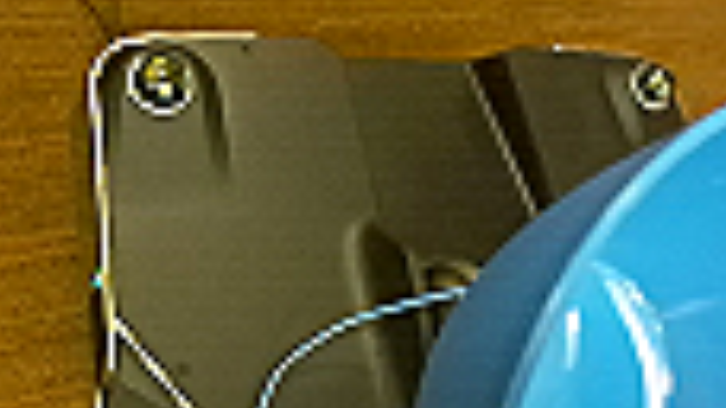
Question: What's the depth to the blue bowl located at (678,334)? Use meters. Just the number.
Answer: 0.176

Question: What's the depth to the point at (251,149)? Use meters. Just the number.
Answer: 0.475

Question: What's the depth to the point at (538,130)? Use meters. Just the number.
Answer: 0.617

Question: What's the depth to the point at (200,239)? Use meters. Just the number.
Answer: 0.428

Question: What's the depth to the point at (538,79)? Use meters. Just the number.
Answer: 0.651

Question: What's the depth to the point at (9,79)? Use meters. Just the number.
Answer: 0.616

